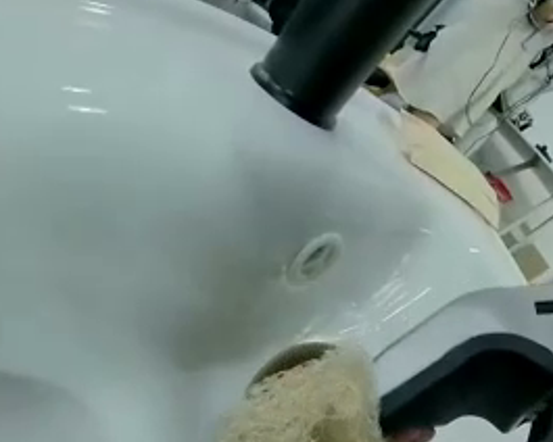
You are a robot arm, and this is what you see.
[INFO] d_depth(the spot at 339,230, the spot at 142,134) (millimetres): 52
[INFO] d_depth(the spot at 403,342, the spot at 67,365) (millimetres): 31
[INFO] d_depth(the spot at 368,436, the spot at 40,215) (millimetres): 26
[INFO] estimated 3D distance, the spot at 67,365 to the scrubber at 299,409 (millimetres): 86
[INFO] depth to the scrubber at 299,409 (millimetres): 102
